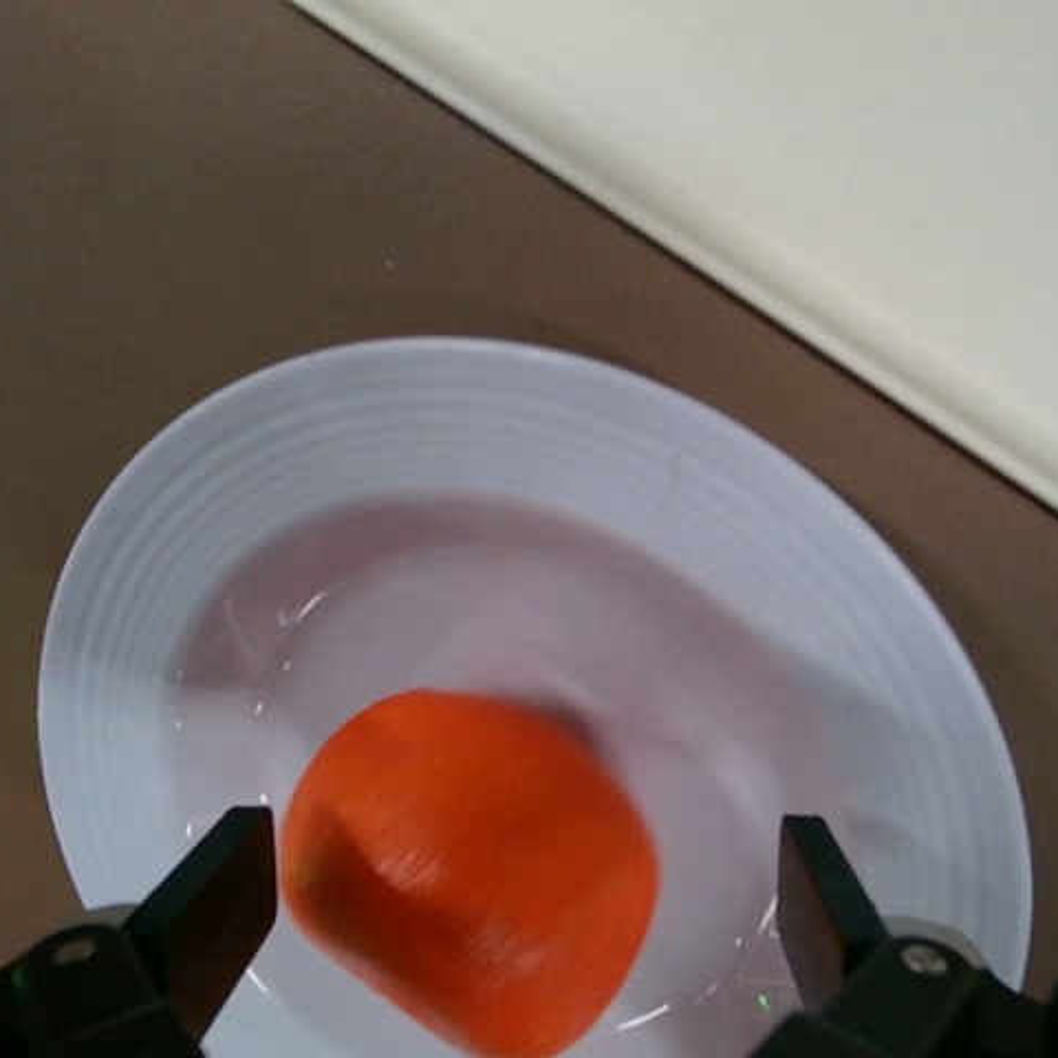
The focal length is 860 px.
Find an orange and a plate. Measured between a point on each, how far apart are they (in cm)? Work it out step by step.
Orange: pixel (468, 891), depth ~ 14.9 cm
Plate: pixel (530, 417), depth ~ 16.3 cm
Difference across the image ~ 8.5 cm
Depth difference = 16.3 - 14.9 = 1.4 cm
Straight-line distance = sqrt(difference across the image**2 + depth difference**2) = sqrt(8.5**2 + 1.4**2) = 8.6 cm
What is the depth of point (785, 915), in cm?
14.6
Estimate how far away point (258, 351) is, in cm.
19.9
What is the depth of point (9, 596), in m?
0.24
